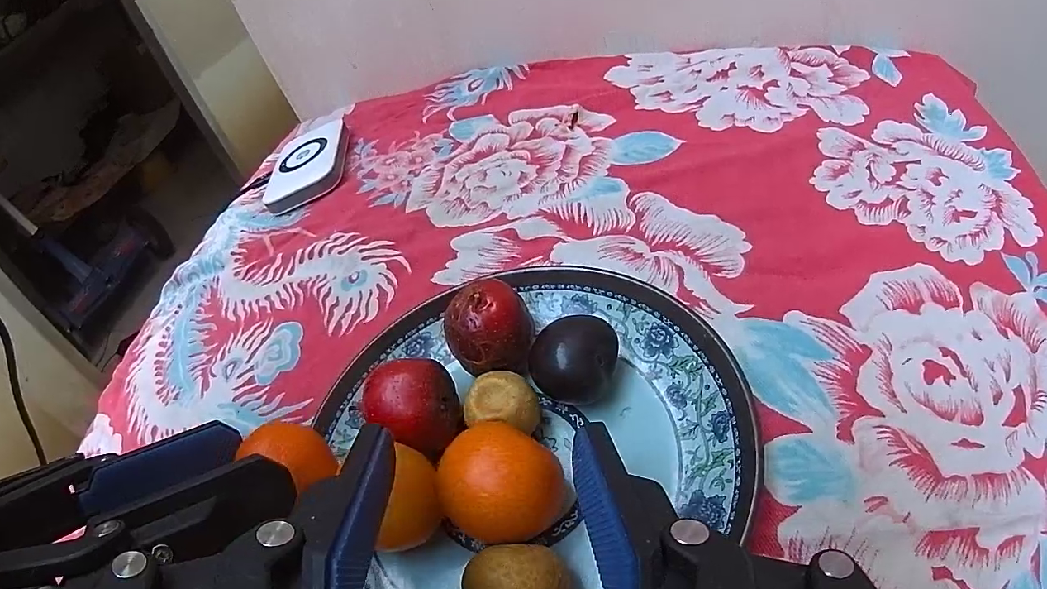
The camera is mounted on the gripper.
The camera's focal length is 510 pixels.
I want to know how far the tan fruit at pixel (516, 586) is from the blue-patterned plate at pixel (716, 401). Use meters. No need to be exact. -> 0.08 meters.
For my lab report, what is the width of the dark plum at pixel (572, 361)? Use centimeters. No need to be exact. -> 3 centimeters.
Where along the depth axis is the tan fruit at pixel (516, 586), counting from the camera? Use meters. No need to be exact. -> 0.11 meters.
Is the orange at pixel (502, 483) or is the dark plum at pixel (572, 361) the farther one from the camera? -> The dark plum.
